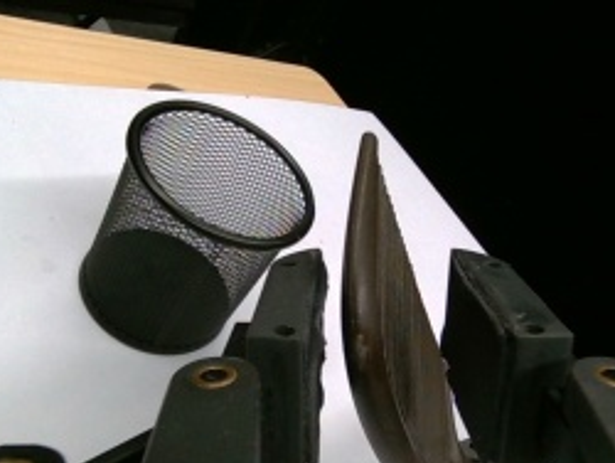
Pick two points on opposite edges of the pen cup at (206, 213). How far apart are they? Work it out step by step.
Real size ~ 12.6 cm
Endpoints: (159, 350), (240, 117)
Size in the image = sqrt((240 - 159)**2 + (350 - 117)**2) = 247 px
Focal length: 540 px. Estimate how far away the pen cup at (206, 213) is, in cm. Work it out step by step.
Distance = focal length * real size / size in the image = 540 * 12.6 / 247 = 27.5 cm
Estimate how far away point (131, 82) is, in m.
0.438
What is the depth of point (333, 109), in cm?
56.9
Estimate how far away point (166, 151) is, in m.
0.264
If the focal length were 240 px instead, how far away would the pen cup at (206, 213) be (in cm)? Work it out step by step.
Distance = focal length * real size / size in the image = 240 * 12.6 / 247 = 12.2 cm
